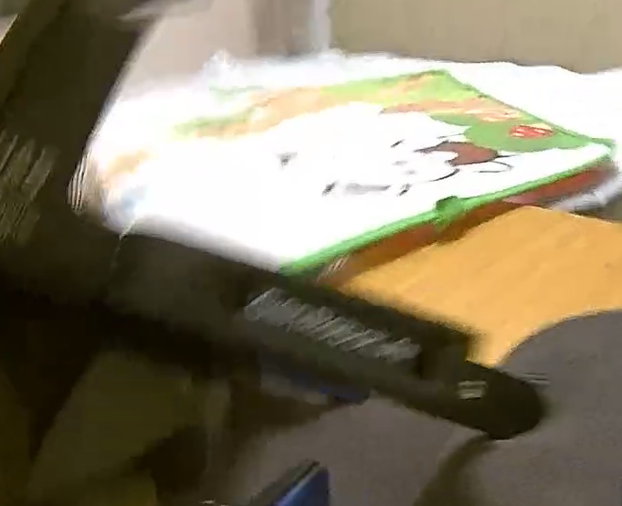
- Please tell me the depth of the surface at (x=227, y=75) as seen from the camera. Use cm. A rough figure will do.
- About 160 centimetres.
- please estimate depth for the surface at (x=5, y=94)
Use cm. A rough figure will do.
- About 15 centimetres.
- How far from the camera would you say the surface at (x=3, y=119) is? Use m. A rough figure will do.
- About 0.15 metres.
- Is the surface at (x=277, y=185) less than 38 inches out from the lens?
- Yes.
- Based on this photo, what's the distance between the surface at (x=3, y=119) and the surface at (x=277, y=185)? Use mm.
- About 438 millimetres.
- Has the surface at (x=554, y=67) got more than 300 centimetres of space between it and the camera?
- No.
